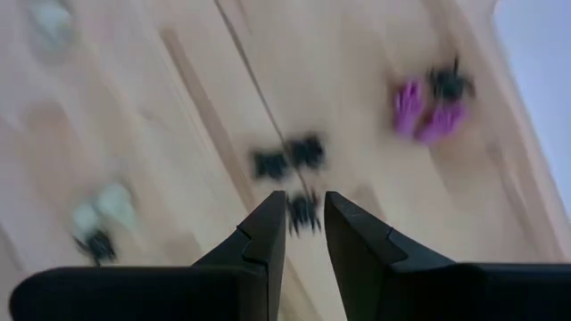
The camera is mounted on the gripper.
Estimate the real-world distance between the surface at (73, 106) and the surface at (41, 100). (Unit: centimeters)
2.4cm

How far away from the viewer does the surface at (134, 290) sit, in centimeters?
3.4cm

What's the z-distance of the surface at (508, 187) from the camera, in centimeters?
19.4cm

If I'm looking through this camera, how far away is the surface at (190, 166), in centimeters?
20.5cm

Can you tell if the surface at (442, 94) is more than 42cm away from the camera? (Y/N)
N

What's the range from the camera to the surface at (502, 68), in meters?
0.185m

